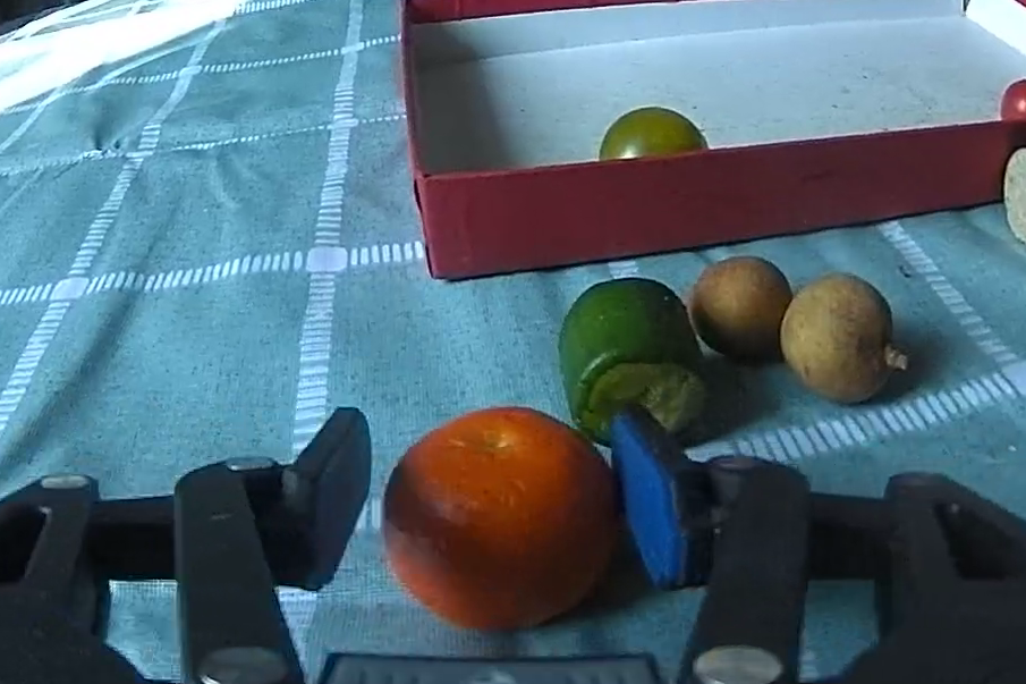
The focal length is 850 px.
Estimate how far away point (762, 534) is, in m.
0.082
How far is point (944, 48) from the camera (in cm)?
37.8
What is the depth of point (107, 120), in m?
0.388
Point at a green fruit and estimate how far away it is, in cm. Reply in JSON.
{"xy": [626, 335], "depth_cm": 17.8}
